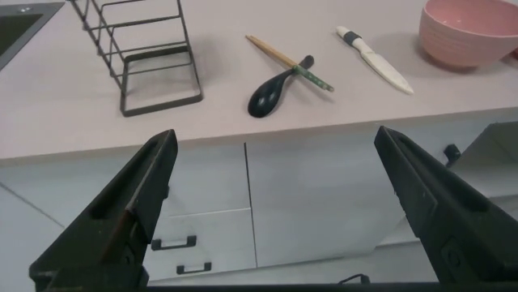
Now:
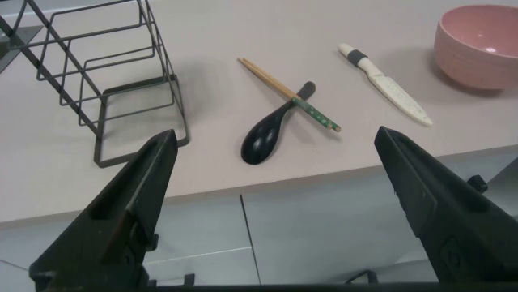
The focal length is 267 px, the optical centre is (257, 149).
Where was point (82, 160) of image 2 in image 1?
[109, 111]
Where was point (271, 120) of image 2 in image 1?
[274, 83]
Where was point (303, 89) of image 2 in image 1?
[304, 61]
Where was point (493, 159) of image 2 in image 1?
[465, 126]
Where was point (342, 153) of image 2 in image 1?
[335, 111]
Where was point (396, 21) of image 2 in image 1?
[390, 11]
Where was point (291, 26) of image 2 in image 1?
[294, 11]
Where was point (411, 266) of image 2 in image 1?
[398, 248]
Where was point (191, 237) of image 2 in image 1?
[198, 190]
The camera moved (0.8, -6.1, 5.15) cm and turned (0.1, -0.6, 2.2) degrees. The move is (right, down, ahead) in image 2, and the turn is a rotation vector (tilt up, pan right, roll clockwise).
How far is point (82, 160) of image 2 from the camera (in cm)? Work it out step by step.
Match in image 1: (109, 111)
Lens distortion: small
Without the rotation = (109, 111) rotated by (-0.1, 0.6, -2.2) degrees = (111, 117)
Parallax in y = 117 − 160 = -43 px
Pixels from centre = 117 − 149 = -32 px
Depth = (focal length × move down − pixels from centre × move ahead) / parallax = (267 × (-6.1) − (-32) × 5.15) / (-43) = (-1628.7 − (-164.8)) / (-43) = -1463.9 / (-43) = 34.0 cm
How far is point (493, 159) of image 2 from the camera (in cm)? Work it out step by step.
Match in image 1: (465, 126)
Lens distortion: small
Without the rotation = (465, 126) rotated by (-0.1, 0.6, -2.2) degrees = (468, 118)
Parallax in y = 118 − 159 = -41 px
Pixels from centre = 118 − 149 = -31 px
Depth = (focal length × move down − pixels from centre × move ahead) / parallax = (267 × (-6.1) − (-31) × 5.15) / (-41) = (-1628.7 − (-159.65)) / (-41) = -1469.05 / (-41) = 35.8 cm
